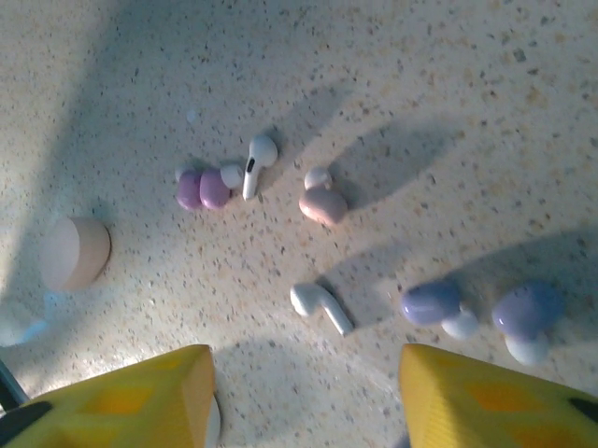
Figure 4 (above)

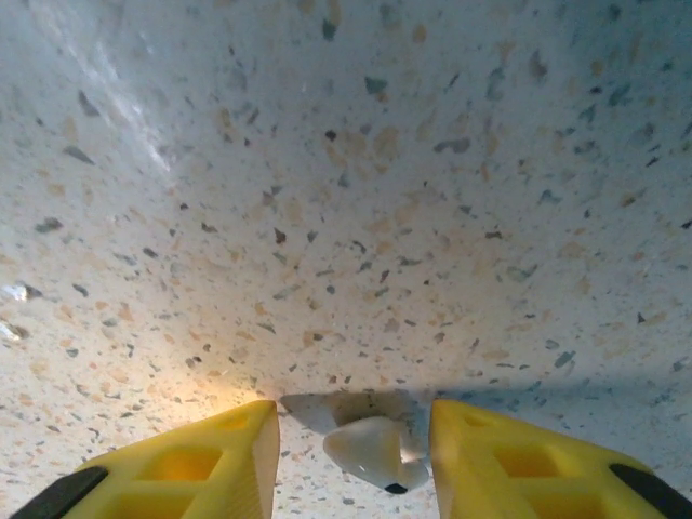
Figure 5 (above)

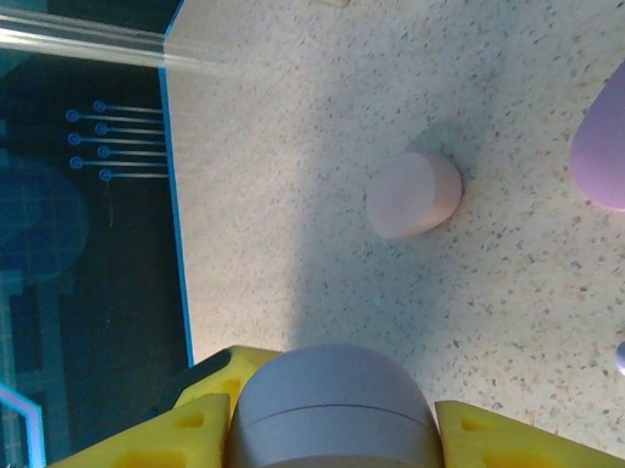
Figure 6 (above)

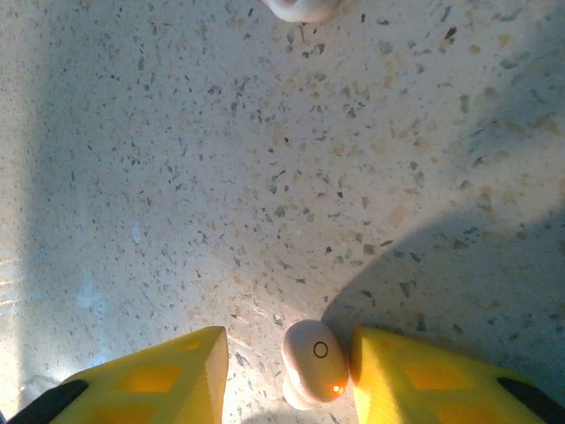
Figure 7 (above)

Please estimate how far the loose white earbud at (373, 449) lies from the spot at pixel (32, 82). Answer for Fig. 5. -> 8.3 cm
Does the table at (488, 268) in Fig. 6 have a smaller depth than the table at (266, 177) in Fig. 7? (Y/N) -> N
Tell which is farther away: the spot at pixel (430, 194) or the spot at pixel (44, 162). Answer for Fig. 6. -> the spot at pixel (44, 162)
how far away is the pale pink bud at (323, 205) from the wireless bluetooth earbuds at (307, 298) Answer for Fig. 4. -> 4.2 cm
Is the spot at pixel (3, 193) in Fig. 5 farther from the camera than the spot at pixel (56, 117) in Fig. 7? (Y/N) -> N
